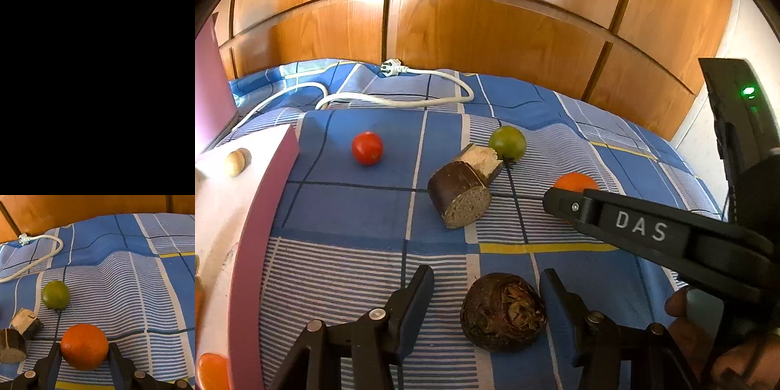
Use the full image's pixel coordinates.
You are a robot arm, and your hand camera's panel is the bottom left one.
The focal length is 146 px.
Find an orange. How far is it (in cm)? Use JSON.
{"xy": [84, 346], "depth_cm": 10.3}
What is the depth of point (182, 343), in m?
0.104
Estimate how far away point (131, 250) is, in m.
0.175
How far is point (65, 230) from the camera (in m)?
0.282
